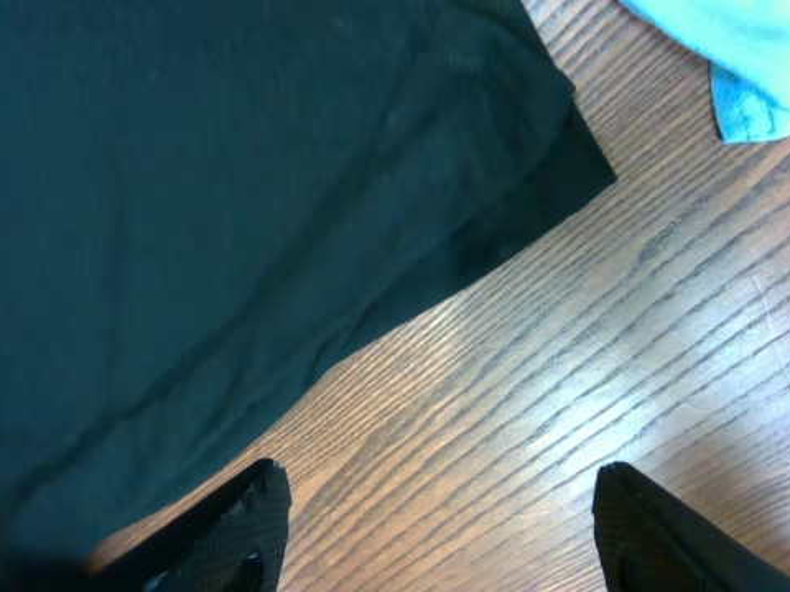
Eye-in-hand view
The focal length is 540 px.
Operator: Is the dark fabric at x=226, y=175 inside 10 centimetres of the manipulator's finger tips? (yes/no)
Robot: No
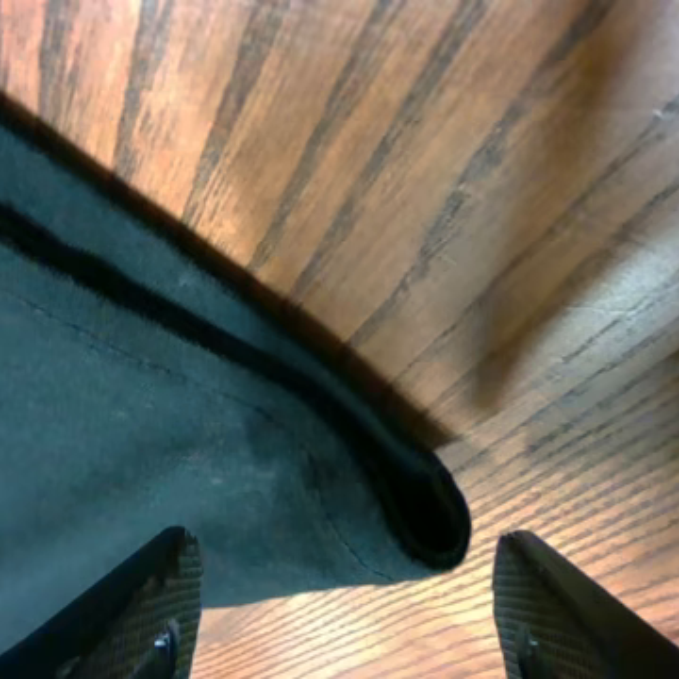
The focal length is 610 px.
Operator: Is the dark fabric at x=31, y=398 inside 6.1 centimetres of the manipulator's finger tips? (yes/no)
Robot: No
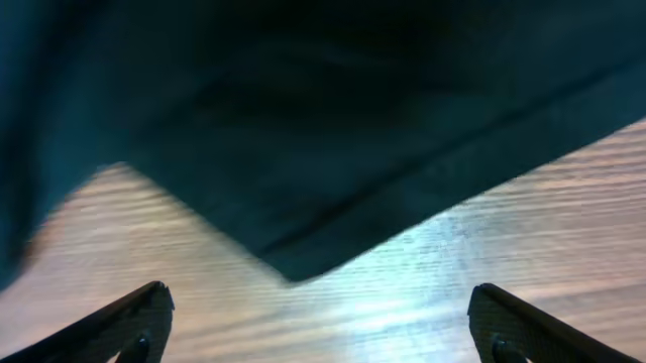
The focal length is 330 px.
Operator: Is the black fabric at x=321, y=116 inside 3 centimetres of the manipulator's finger tips? (yes/no)
Robot: No
